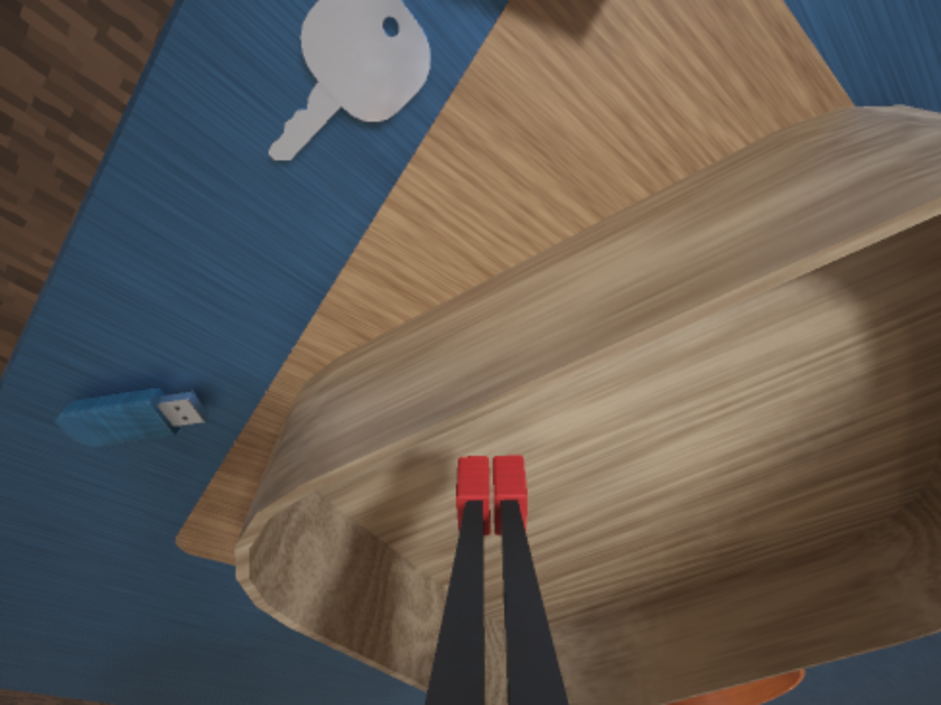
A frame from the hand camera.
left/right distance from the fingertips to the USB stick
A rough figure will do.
Left 13 centimeters.

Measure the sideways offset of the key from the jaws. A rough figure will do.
Left 3 centimeters.

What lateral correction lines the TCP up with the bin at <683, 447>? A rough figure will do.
Right 9 centimeters.

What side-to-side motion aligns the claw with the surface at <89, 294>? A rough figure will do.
Left 13 centimeters.

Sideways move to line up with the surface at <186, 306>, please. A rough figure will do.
Left 10 centimeters.

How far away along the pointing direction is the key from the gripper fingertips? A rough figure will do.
4 centimeters.

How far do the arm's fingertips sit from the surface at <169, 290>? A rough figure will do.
12 centimeters.

